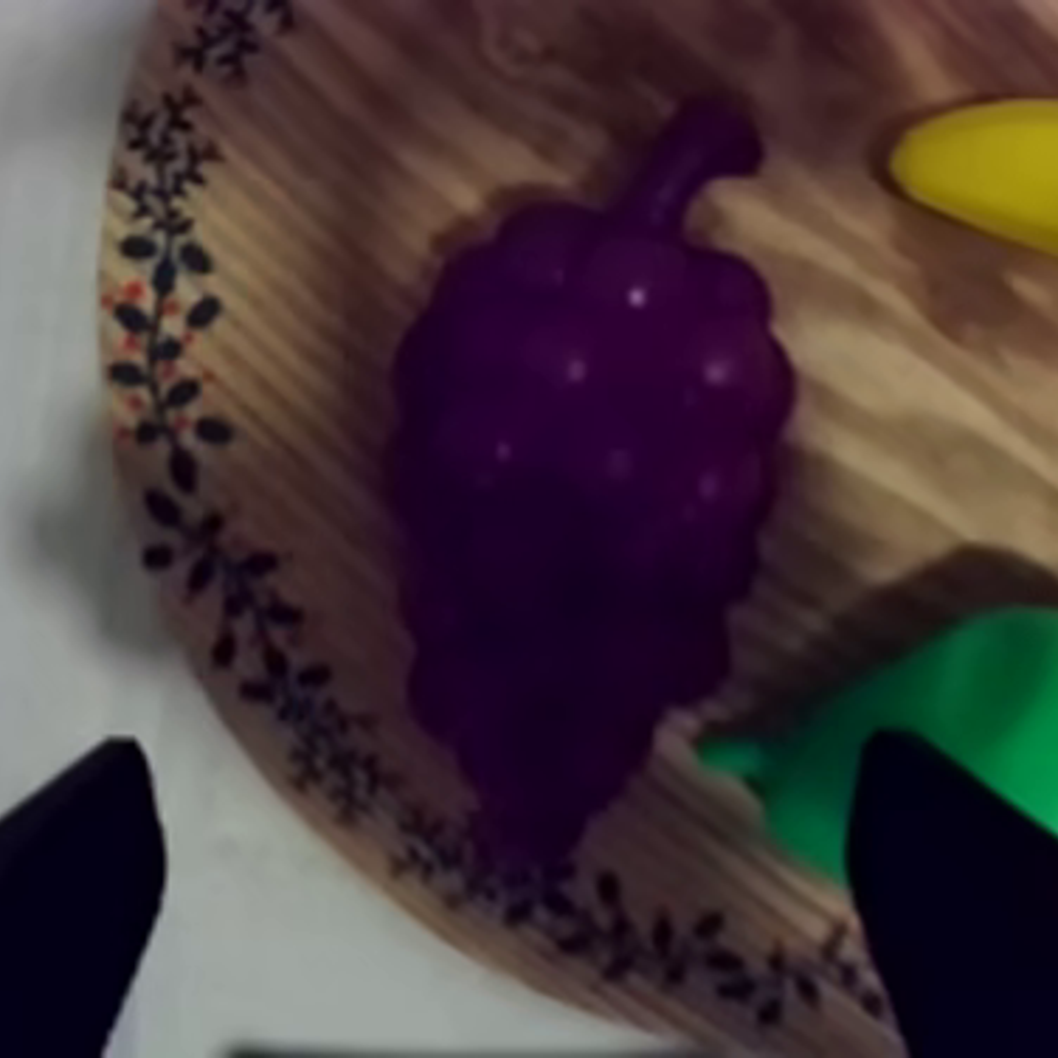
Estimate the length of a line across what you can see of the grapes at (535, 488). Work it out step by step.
Actual span ~ 5.9 cm
Edge pixels: (394, 501), (777, 466)
Span in pixels = sqrt((777 - 394)**2 + (501 - 466)**2) = 385 px
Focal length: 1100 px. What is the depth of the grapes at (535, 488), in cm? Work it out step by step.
Depth = focal length * actual span / span in pixels = 1100 * 5.9 / 385 = 16.9 cm
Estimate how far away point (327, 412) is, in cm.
19.6
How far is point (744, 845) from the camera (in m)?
0.205
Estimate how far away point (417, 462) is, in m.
0.164
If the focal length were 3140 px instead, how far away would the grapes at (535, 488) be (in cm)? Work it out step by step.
Depth = focal length * actual span / span in pixels = 3140 * 5.9 / 385 = 48.1 cm
